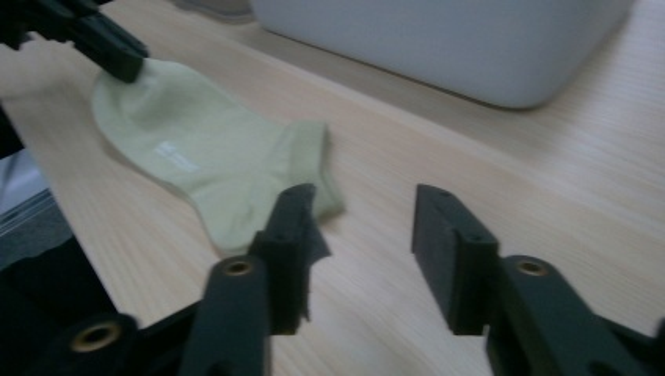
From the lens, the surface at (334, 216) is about 0.186 metres away.
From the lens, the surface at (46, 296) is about 0.273 metres away.
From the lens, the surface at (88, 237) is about 0.200 metres away.
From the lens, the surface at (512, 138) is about 0.208 metres away.
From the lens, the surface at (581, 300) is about 0.060 metres away.
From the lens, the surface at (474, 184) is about 0.189 metres away.
